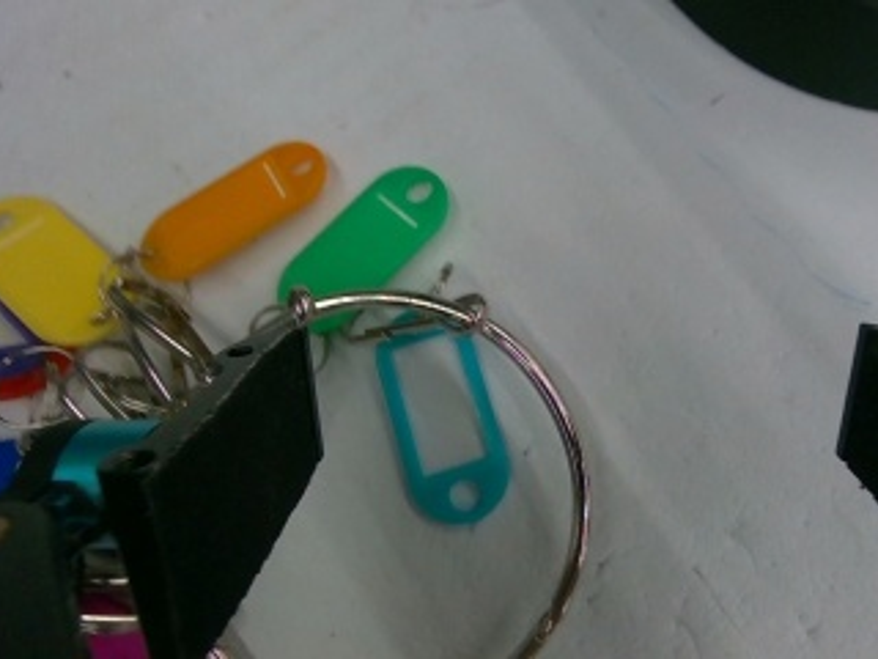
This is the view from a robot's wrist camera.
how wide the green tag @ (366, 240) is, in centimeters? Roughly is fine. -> That'd be about 2 centimeters.
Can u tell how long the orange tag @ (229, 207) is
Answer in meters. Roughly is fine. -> I'd say 0.05 meters.
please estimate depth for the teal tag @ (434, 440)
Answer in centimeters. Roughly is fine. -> About 13 centimeters from the camera.
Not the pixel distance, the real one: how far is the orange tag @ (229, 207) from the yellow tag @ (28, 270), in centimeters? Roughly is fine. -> Looks like 5 centimeters.
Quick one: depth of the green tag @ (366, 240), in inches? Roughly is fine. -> About 5 inches from the camera.
